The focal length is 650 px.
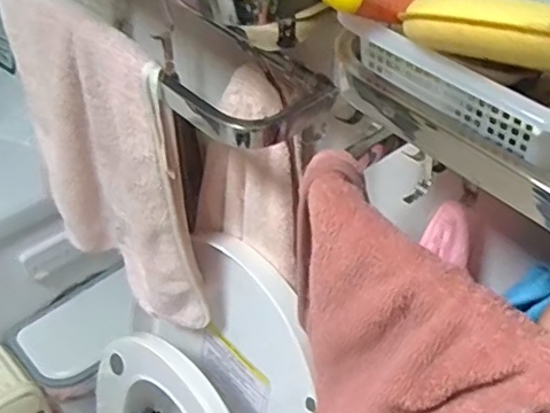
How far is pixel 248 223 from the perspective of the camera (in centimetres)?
65.3

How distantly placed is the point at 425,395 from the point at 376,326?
0.173ft

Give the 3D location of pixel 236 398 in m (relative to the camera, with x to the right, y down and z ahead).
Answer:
(-0.047, 0.233, 0.765)

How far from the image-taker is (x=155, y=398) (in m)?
1.006

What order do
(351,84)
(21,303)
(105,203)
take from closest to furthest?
(351,84)
(105,203)
(21,303)

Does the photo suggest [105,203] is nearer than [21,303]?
Yes

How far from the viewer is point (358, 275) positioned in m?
0.397

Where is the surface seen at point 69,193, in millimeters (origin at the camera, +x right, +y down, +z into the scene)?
(-231, -13, 731)

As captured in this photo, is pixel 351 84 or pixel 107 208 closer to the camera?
pixel 351 84

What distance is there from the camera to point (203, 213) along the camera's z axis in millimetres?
719

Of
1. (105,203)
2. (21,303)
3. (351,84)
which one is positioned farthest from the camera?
(21,303)

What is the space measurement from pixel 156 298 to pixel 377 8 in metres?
0.489

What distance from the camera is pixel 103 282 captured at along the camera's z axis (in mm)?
1056

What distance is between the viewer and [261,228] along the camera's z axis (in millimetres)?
648

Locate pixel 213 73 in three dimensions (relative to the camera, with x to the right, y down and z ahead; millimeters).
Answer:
(-66, -141, 711)

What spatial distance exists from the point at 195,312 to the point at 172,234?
13.4 centimetres

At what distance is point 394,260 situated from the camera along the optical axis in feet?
1.174

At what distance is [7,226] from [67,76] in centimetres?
39.3

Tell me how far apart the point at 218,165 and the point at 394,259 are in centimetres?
32.5

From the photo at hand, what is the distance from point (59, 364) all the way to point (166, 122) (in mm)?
679

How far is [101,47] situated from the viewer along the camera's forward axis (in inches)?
21.12

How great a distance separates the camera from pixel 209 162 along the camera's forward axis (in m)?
0.661

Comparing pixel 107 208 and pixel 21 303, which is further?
pixel 21 303
